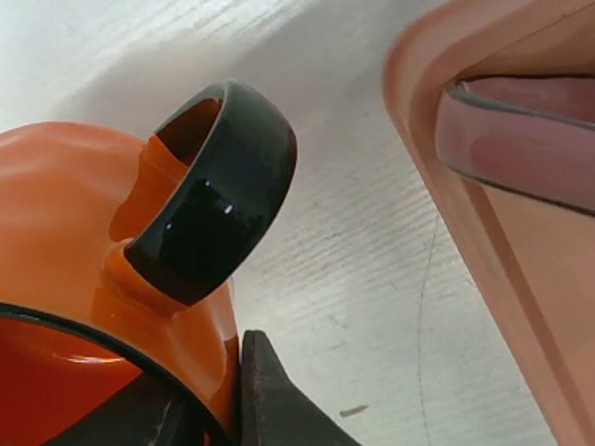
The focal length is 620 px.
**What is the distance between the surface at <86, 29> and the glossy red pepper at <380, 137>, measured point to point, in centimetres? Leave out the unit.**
Glossy red pepper not found.

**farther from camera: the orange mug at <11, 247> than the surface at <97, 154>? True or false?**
False.

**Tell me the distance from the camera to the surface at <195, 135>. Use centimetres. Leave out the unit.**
13.6

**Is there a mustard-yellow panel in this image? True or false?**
False.

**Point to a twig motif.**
Twig motif not found.

